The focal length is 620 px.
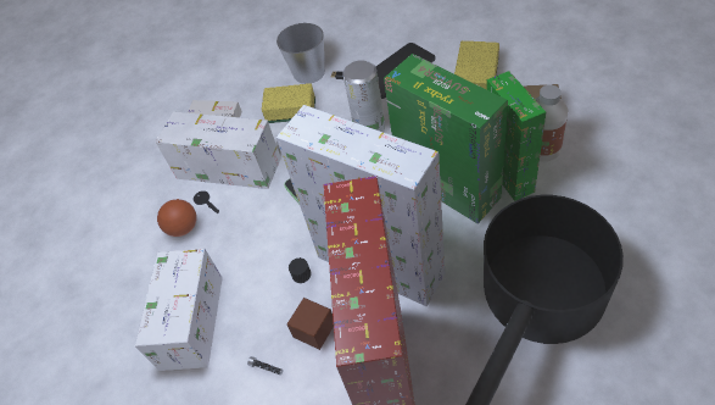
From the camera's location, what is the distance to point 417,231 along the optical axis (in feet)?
2.302

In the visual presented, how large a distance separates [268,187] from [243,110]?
0.639 feet

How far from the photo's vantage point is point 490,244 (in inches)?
32.61

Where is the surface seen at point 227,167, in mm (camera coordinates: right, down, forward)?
(-202, -55, 986)

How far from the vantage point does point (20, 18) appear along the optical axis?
1394 mm

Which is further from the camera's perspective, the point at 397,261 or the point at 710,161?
the point at 710,161

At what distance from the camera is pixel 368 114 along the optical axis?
991 mm

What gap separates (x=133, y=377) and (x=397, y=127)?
1.597 feet

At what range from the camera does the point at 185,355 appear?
31.92 inches

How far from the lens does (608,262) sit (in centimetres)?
80.1

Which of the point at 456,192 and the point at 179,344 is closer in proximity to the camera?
the point at 179,344

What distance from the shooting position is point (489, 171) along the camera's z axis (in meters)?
0.841

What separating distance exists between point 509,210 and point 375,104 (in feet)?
0.955

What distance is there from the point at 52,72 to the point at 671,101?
1161 mm

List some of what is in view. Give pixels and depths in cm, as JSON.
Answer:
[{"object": "block", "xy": [311, 323], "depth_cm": 81.1}, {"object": "ball", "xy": [177, 217], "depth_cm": 93.6}, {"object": "sponge", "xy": [478, 61], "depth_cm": 106.9}, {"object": "box", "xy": [219, 149], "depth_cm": 95.0}]

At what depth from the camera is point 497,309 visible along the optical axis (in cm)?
79.9

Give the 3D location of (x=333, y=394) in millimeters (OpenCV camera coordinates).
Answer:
(-29, 240, 796)

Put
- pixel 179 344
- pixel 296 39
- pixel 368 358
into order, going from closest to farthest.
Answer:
pixel 368 358, pixel 179 344, pixel 296 39
